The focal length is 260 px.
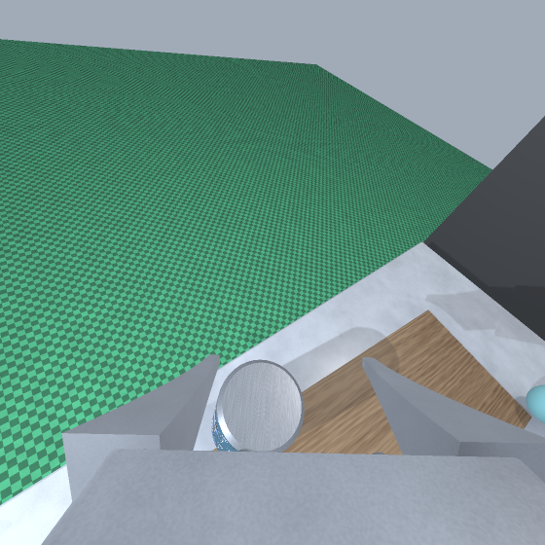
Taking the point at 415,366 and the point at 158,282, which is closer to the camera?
the point at 415,366

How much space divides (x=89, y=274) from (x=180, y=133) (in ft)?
5.247

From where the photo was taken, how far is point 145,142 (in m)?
2.066

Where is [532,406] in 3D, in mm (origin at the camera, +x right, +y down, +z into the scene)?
(378, 194, 373)

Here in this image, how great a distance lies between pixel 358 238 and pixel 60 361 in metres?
1.836

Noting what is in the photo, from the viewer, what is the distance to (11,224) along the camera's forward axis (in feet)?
4.383

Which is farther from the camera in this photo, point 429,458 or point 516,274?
point 516,274

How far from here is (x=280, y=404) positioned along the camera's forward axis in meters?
0.214

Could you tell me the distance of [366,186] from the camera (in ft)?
8.028

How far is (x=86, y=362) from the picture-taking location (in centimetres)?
102.9

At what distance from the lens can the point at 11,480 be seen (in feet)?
2.593

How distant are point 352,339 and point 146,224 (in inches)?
58.88

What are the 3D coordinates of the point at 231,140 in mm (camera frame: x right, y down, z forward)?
(-386, -1232, 2400)

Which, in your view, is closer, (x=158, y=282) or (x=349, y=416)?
(x=349, y=416)

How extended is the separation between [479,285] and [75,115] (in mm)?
2867

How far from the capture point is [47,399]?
3.051 feet

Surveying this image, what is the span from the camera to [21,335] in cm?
103.7
